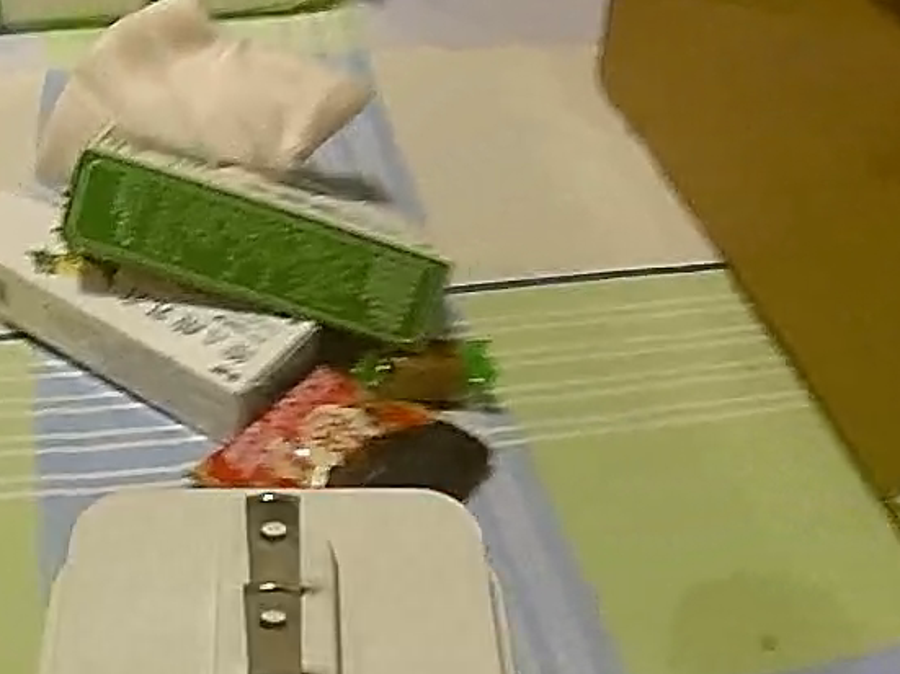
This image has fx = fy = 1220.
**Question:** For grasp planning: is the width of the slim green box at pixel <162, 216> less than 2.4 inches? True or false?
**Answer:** True

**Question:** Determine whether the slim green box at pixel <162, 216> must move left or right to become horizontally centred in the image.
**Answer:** right

